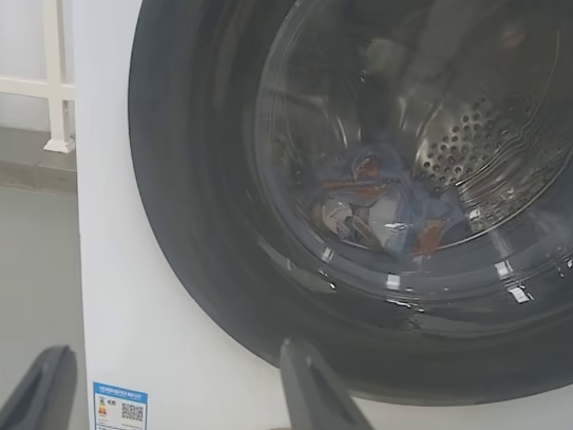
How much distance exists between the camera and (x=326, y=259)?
1.603 feet

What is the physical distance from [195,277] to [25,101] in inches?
37.79

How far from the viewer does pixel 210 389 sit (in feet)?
1.744

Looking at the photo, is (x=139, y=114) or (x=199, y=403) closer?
(x=139, y=114)

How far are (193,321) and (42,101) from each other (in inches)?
35.47

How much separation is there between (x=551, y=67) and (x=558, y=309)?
185mm

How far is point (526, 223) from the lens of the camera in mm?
489

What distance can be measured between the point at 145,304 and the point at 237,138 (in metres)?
0.190

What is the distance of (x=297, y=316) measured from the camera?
445 mm

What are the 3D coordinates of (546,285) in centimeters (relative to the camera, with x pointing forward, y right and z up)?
(45.1, 20.6, -5.9)

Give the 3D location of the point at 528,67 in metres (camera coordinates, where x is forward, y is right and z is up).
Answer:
(0.433, 0.179, 0.110)

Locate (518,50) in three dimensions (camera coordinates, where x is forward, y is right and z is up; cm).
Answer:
(42.6, 16.9, 12.0)

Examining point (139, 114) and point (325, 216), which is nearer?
point (139, 114)

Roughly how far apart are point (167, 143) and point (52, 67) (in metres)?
0.820

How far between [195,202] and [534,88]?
27.5cm

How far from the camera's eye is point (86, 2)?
36.7 centimetres

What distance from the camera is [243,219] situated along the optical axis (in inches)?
17.07

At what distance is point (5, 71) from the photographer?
1.072 m

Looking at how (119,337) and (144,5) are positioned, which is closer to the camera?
(144,5)

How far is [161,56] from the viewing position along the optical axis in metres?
0.357

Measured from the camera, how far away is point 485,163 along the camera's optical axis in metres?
0.489
